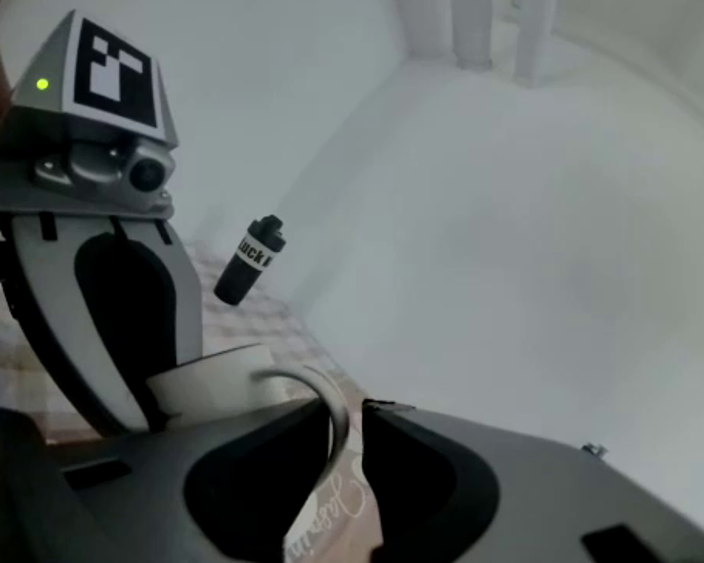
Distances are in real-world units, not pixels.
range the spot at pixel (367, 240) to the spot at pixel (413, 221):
137 millimetres
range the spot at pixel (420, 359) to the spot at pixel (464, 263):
260 millimetres
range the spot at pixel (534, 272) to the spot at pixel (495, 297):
118 millimetres
